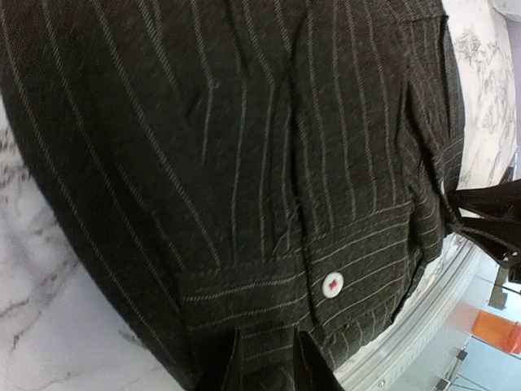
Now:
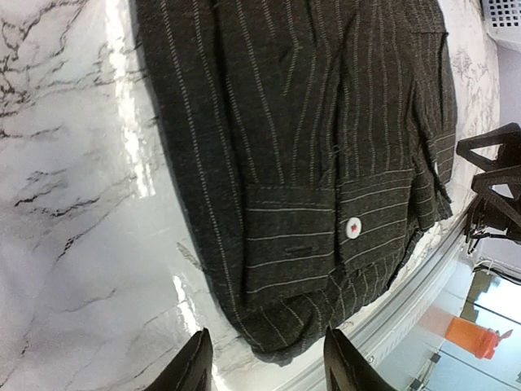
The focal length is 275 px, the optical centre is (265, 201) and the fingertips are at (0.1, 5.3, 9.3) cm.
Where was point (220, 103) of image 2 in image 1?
[116, 188]
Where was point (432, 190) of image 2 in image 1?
[437, 217]
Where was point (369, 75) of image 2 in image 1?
[338, 94]
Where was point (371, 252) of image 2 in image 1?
[359, 305]
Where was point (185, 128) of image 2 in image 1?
[78, 231]
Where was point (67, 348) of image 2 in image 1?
out of view
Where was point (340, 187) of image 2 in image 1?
[308, 246]
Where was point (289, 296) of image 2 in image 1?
[253, 370]
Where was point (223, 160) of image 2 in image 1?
[136, 254]
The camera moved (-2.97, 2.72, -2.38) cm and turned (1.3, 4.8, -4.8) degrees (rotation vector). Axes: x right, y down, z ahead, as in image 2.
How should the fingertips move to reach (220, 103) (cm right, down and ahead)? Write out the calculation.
In image 1: (116, 188)
Lens distortion: large, but it has little effect on this depth
With the camera's turn undone = (116, 188) rotated by (-1.3, -4.8, 4.8) degrees = (86, 180)
Shift in x = 86 − 220 = -134 px
Pixels from centre = 86 − 265 = -179 px
Depth = (focal length × move right − pixels from centre × move ahead) / shift = (275 × (-2.97) − (-179) × (-2.38)) / (-134) = (-816.75 − 426.02) / (-134) = -1242.77 / (-134) = 9.3 cm
Right of the camera ≈ -1.6 cm
Down from the camera ≈ -3.5 cm
Offset = (right, down, depth) − fingertips = (-1.6, -3.5, 9.3) − (0.1, 5.3, 9.3) = (-1.7, -8.8, 0.0) cm
Between the fingers? no
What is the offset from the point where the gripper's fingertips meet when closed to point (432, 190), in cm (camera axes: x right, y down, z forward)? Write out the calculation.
In image 1: (437, 217)
Lens distortion: too large to triangulate
Depth ≈ 16.8 cm
Right of the camera ≈ 11.7 cm
Down from the camera ≈ -0.8 cm
Offset = (right, down, depth) − fingertips = (11.7, -0.8, 16.8) − (0.1, 5.3, 9.3) = (11.6, -6.1, 7.5) cm
Between the fingers? no
